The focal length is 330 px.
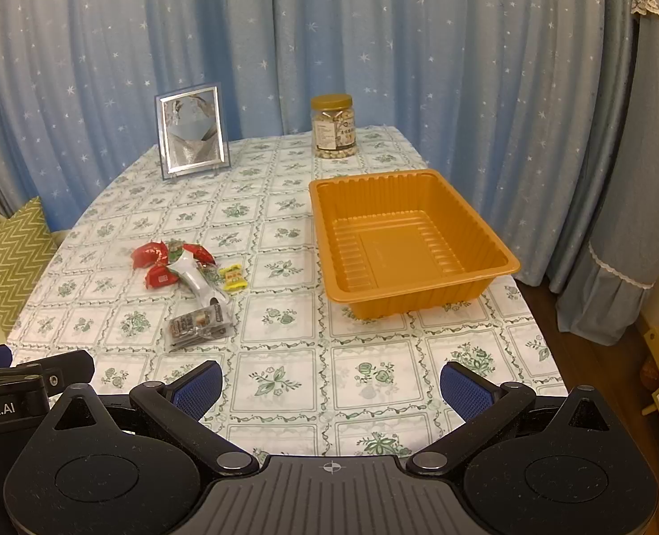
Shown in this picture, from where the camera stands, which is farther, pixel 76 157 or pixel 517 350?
pixel 76 157

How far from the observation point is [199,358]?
34.8 cm

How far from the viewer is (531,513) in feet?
0.117

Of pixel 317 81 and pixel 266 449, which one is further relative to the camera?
pixel 317 81

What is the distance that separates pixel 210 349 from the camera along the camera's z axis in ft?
1.172

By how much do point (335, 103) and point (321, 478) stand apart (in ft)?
2.439

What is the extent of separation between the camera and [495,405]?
73 millimetres

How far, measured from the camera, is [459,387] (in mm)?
110

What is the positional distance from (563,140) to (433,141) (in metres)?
0.543

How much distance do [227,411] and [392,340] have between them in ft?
0.614

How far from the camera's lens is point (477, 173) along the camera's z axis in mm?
1036

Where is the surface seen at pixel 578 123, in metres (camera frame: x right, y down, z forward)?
(0.914, -0.547, 0.900)

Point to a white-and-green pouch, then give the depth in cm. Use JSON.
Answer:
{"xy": [194, 281], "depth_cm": 41.3}

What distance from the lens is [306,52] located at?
84.0cm

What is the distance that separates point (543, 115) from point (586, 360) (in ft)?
3.340

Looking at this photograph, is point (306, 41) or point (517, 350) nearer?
point (517, 350)

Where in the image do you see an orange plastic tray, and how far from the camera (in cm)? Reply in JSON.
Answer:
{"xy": [421, 297], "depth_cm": 35.4}

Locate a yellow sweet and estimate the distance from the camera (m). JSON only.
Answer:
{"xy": [234, 277], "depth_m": 0.434}

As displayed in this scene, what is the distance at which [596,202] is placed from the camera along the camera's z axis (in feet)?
3.321

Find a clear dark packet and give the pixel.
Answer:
[196, 323]

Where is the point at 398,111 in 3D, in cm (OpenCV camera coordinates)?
(21.3, -48.4, 94.8)
